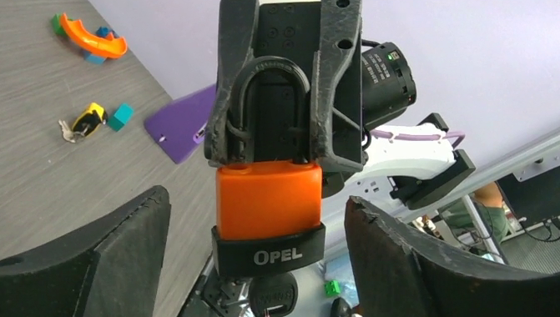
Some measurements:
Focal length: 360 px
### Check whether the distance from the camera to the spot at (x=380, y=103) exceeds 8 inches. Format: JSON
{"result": true}

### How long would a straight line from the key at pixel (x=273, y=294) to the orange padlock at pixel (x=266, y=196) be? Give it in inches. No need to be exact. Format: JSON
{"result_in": 2}

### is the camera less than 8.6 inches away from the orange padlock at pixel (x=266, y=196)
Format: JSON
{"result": true}

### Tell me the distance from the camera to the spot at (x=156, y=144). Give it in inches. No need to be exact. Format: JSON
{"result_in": 28}

